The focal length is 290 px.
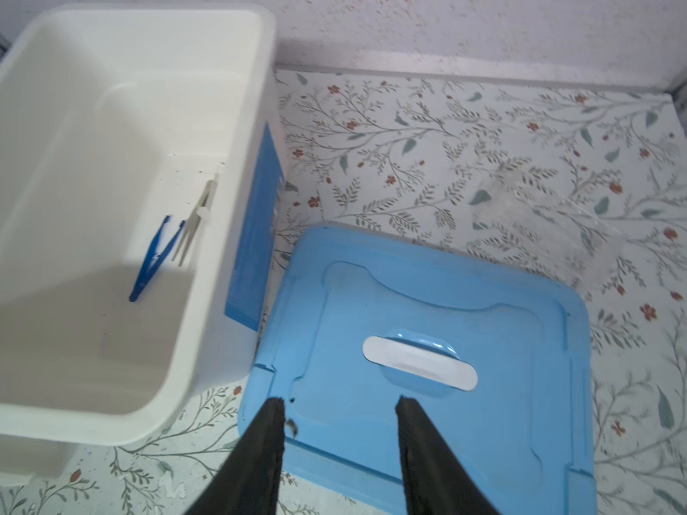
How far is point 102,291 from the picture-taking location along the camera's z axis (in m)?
0.343

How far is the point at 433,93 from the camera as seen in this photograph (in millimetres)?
441

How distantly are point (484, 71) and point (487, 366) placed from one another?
0.434 m

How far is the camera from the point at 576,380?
0.952ft

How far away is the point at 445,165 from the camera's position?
39.6 cm

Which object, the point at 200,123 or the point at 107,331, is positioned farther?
the point at 200,123

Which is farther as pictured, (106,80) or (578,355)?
(106,80)

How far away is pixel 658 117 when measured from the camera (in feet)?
1.345

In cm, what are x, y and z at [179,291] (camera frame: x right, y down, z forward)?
(-19.8, 3.7, 34.7)

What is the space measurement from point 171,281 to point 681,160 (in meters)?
0.677

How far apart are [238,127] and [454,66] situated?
425mm

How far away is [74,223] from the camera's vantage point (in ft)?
1.041

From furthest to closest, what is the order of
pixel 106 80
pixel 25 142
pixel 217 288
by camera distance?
1. pixel 106 80
2. pixel 25 142
3. pixel 217 288

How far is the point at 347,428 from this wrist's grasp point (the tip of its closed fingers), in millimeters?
214

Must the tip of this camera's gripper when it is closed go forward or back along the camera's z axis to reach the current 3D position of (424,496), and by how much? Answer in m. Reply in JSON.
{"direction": "back", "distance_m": 0.024}

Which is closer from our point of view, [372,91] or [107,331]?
[107,331]

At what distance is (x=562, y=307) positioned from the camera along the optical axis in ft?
1.022

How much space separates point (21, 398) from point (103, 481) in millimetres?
189

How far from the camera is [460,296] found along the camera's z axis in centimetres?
32.2

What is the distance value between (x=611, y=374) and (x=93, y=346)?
0.561 meters

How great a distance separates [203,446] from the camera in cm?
29.2

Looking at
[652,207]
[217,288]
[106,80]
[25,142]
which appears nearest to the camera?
[217,288]

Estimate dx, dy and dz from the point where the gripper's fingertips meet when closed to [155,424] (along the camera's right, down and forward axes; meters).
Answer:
(-0.092, 0.030, 0.049)

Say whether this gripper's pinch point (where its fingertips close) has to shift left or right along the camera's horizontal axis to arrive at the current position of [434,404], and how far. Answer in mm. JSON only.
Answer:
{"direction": "right", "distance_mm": 91}

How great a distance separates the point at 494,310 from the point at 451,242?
8.8 centimetres

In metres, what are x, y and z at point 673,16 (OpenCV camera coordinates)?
(0.437, -0.301, 0.379)

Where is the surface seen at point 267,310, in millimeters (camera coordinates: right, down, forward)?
(-89, 57, 337)
